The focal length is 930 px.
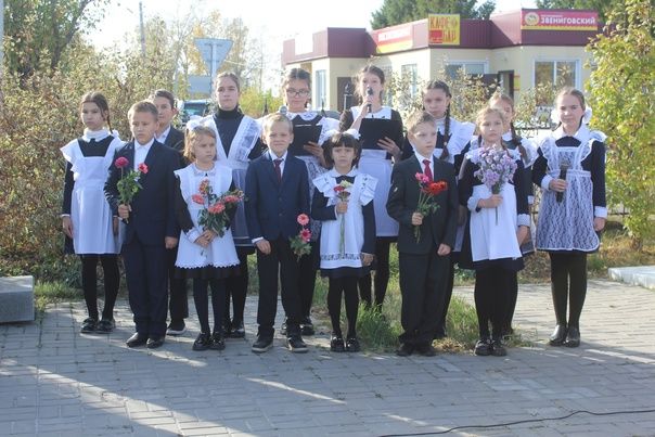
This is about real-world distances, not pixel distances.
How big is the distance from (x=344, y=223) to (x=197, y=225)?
1041 mm

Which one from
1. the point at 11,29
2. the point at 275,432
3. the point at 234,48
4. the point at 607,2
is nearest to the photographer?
the point at 275,432

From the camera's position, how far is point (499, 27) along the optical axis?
36219 millimetres

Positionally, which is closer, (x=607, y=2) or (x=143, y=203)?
(x=143, y=203)

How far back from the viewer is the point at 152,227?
22.0 feet

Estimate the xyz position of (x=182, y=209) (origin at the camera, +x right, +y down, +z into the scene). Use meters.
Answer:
(-1.03, -0.06, 6.60)

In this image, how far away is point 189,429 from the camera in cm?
500

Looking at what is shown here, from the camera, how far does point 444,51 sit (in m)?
36.2

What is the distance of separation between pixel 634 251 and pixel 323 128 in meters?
5.82

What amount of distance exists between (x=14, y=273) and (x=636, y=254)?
23.2 ft

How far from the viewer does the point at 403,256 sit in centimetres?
658

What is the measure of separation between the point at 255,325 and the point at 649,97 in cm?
584

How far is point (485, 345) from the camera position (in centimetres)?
664

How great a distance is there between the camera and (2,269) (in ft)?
31.5

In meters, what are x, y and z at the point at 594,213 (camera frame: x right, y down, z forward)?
(1.98, -0.04, 6.87)

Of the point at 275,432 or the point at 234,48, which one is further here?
the point at 234,48

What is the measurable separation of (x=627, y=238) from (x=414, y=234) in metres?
6.20

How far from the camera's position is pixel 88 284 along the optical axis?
23.9 ft

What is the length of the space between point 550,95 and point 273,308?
662cm

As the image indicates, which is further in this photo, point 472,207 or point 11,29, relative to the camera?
point 11,29

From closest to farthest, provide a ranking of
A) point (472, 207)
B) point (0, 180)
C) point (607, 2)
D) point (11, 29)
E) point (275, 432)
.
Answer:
point (275, 432) → point (472, 207) → point (0, 180) → point (11, 29) → point (607, 2)

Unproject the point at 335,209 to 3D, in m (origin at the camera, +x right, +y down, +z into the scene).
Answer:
(0.06, -0.06, 6.54)

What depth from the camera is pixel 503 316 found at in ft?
22.0
